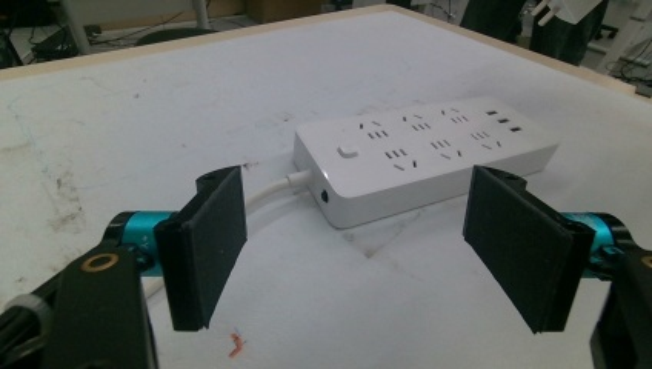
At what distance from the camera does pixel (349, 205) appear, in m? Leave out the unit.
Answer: 0.209
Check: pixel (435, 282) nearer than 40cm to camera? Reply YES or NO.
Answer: YES
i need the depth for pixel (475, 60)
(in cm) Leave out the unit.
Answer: 48.9
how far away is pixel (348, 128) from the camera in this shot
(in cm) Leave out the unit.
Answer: 26.1
